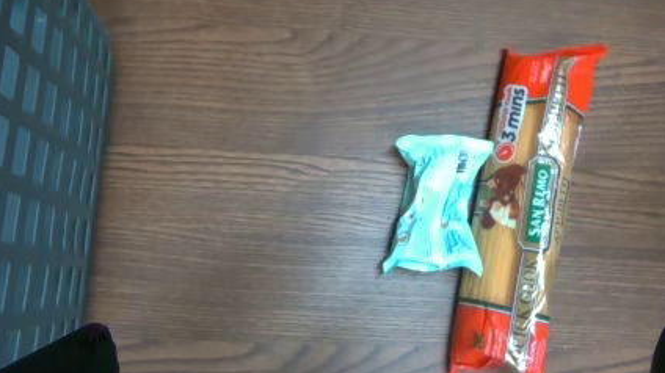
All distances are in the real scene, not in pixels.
point (x=341, y=85)–point (x=311, y=267) distance:
16.9 cm
point (x=341, y=85) camera range:
47.7 cm
measured depth of point (x=577, y=281):
43.9 cm
point (x=311, y=267) depth estimate:
44.5 cm
point (x=187, y=149) depth estimate:
46.5 cm
point (x=422, y=245) depth value:
41.4 cm
camera depth of point (x=160, y=314):
43.8 cm
